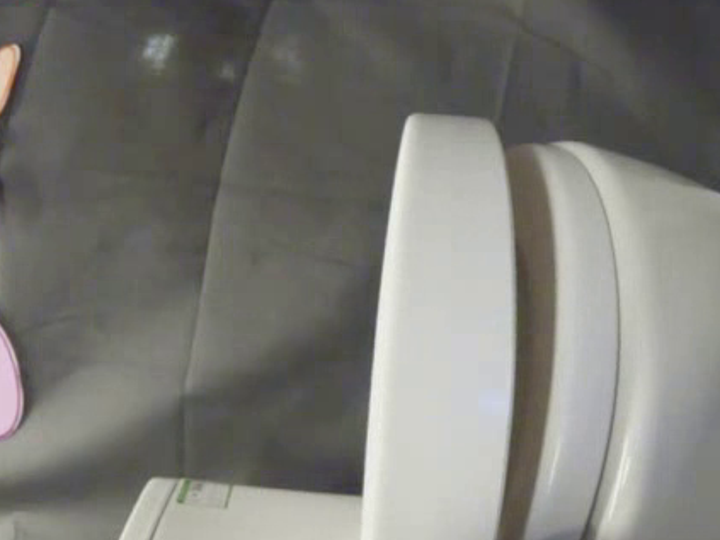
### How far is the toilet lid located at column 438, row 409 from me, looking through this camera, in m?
0.125 m.

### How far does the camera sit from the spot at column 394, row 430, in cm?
12.4 cm.

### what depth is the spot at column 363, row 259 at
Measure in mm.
710 mm.

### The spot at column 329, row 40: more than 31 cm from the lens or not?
Yep.

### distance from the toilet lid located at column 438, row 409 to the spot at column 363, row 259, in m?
0.588 m.

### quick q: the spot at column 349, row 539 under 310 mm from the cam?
Nope.

